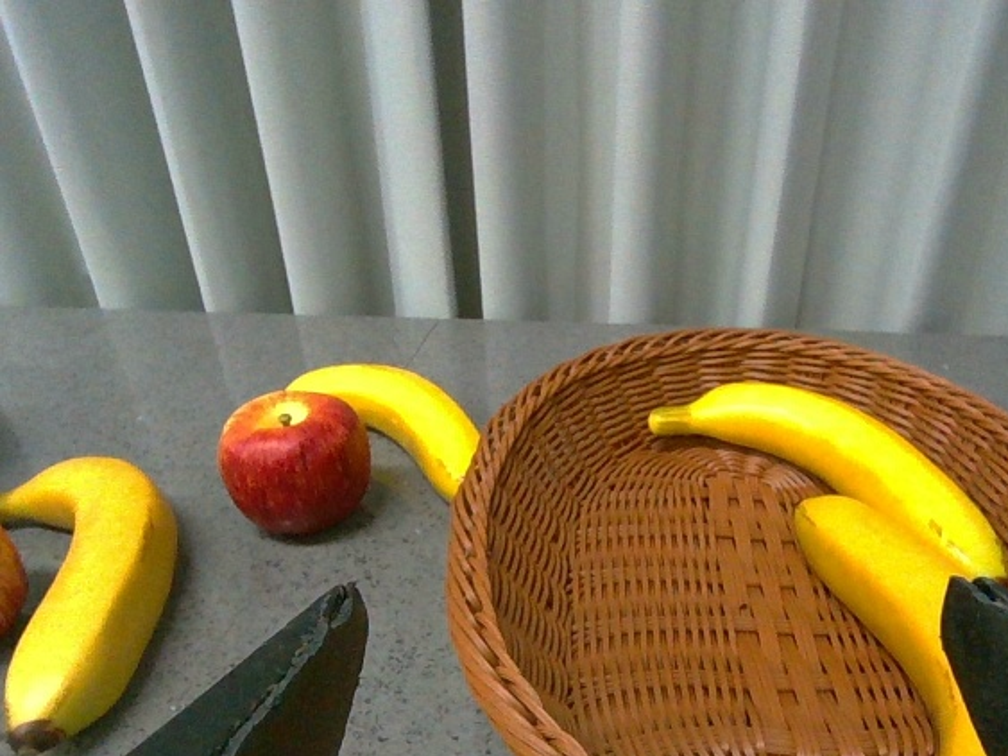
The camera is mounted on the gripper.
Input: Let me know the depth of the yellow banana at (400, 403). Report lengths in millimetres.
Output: 421 millimetres
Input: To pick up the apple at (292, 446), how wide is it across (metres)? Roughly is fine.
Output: 0.07 metres
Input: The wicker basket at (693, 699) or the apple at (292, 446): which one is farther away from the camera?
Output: the apple
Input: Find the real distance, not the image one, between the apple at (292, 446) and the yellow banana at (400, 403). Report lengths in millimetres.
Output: 87 millimetres
